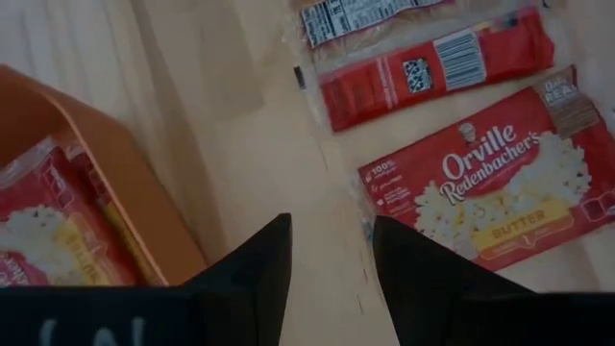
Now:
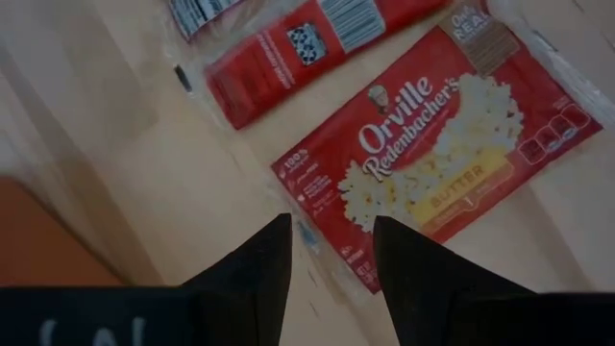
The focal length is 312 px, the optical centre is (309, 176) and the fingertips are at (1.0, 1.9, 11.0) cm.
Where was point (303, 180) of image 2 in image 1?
[385, 187]
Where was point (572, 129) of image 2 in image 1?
out of view
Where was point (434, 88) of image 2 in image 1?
[517, 137]
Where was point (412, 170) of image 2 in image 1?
[482, 201]
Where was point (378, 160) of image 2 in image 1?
[454, 185]
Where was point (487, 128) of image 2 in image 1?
[557, 181]
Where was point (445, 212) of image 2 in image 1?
[503, 244]
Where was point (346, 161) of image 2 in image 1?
[426, 180]
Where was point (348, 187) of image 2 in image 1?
[423, 203]
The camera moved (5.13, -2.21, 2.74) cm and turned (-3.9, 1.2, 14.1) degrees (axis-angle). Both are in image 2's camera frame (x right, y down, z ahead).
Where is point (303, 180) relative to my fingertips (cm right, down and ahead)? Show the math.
In image 1: (385, 187)
Lens distortion: small
Without the rotation = (385, 187) rotated by (3.9, -1.2, -14.1) degrees = (376, 148)
Shift in x = 376 - 303 = 73 px
Pixels from centre = 376 - 309 = 67 px
Depth = (focal length * move right - pixels from centre * move ahead) / shift = (312 * 5.13 - 67 * 2.74) / 73 = (1600.56 - 183.58) / 73 = 1416.98 / 73 = 19.4 cm
Right of the camera = (x - centre x) * depth / focal length = (303 - 309) * 19.4 / 312 = -0.4 cm
Down from the camera = (y - centre y) * depth / focal length = (180 - 176) * 19.4 / 312 = 0.2 cm
From the fingertips = (right, down, depth) - fingertips = (-0.4, 0.2, 19.4) - (1.0, 1.9, 11.0) = (-1.4, -1.7, 8.4) cm
Between the fingers? no
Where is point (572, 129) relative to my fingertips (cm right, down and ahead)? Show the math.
In image 1: out of view, so can't triangulate
Depth by eye ≈ 17.3 cm
Right of the camera ≈ 14.8 cm
Down from the camera ≈ -2.6 cm
From the fingertips = (right, down, depth) - fingertips = (14.8, -2.6, 17.3) - (1.0, 1.9, 11.0) = (13.8, -4.5, 6.3) cm
Between the fingers? no
